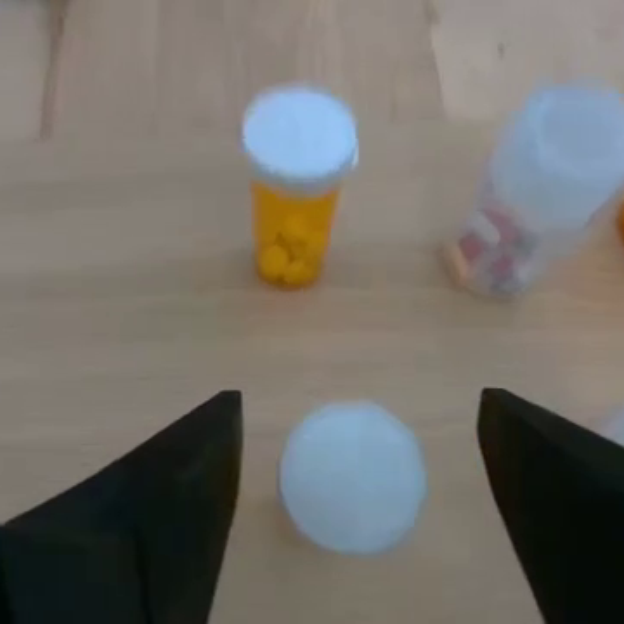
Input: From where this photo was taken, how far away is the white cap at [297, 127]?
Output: 128 mm
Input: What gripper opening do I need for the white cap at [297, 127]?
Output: 26 mm
